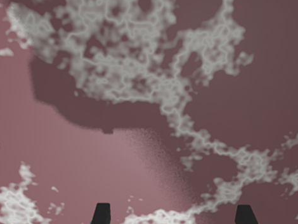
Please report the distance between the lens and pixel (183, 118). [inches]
Around 5.4 in
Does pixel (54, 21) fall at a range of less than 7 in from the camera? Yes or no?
Yes
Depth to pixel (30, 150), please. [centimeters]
Around 14.3 cm
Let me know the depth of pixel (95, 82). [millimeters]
Around 128 mm
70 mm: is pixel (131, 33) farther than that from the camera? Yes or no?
Yes
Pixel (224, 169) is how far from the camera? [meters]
Around 0.150 m
